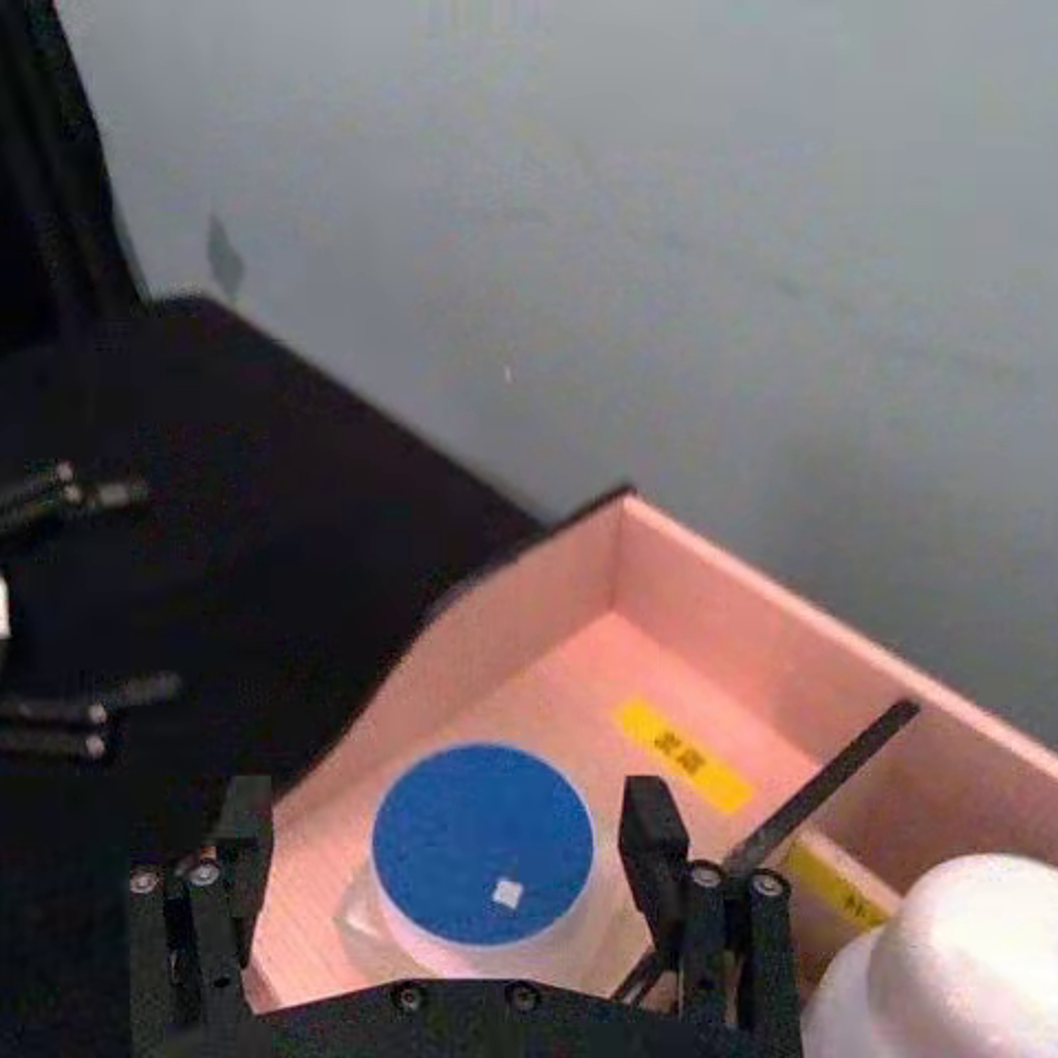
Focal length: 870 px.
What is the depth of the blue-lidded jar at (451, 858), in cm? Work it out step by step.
Real span ≈ 5.1 cm
Opposite edges: (372, 857), (593, 862)
Span in the image = sqrt((593 - 372)^2 + (862 - 857)^2) = 221 px
Depth = focal length * real span / span in the image = 870 * 5.1 / 221 = 20.1 cm
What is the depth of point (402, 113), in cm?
43.4
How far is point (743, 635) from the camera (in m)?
0.273
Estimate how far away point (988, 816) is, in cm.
22.5
